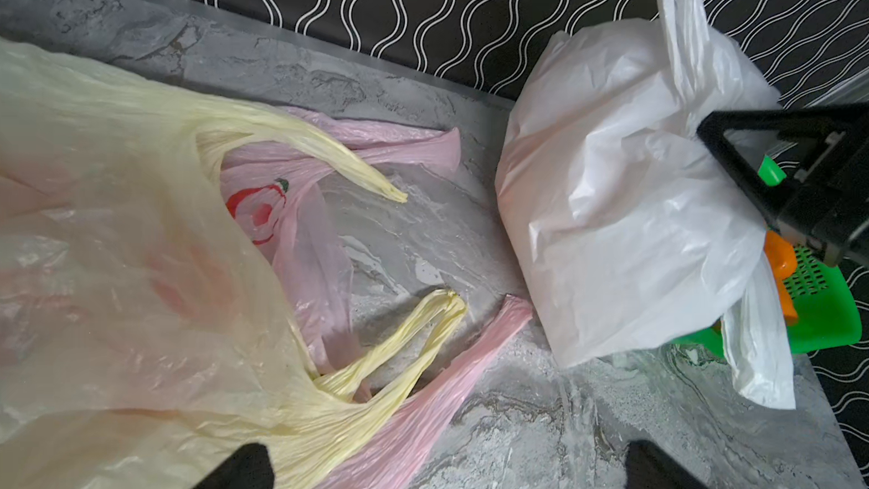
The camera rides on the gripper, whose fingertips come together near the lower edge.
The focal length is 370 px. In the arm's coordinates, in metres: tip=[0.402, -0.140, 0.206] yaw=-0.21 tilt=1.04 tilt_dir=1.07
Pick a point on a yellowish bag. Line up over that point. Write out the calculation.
Yellowish bag: pixel (119, 357)
Going straight down, the gripper lands at: (336, 470)
Error right in the picture ≈ -0.114 m
Error up in the picture ≈ 0.044 m
Picture right, in the arm's axes = (cos(yaw), sin(yaw)) = (cos(-0.21), sin(-0.21)) = (0.978, -0.208)
Picture up, in the arm's axes = (-sin(yaw), cos(yaw)) = (0.208, 0.978)
Move = error right × picture right + error up × picture up = -0.114 × (0.978, -0.208) + 0.044 × (0.208, 0.978) = (-0.102, 0.067) m
Target = tip + move = (0.402, -0.140) + (-0.102, 0.067) = (0.300, -0.073) m
Distance to move = √((-0.102)² + 0.067²) = 0.122 m
Lined up to begin with (within 0.02 m)? 0.122 ≥ 0.02, so no
